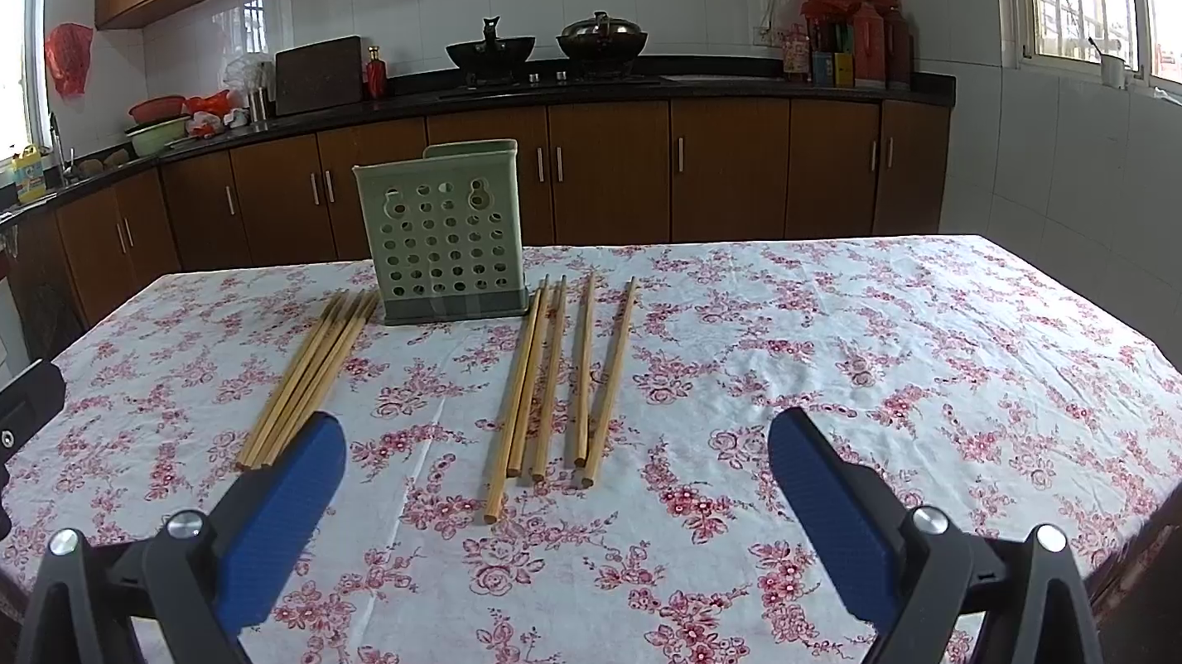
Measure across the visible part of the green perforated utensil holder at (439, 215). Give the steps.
Physical size ≈ 12.8 cm
Opposite edges: (368, 238), (519, 226)
Size in pixels = √((519 − 368)² + (238 − 226)²) = 151 px
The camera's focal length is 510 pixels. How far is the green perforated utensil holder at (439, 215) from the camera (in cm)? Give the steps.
Depth = focal length × physical size ÷ size in pixels = 510 × 12.8 ÷ 151 = 43.2 cm
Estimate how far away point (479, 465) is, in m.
0.273
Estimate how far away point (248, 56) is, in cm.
184.1
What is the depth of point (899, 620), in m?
0.045
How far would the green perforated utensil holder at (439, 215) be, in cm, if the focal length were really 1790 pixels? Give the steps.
Depth = focal length × physical size ÷ size in pixels = 1790 × 12.8 ÷ 151 = 151.7 cm
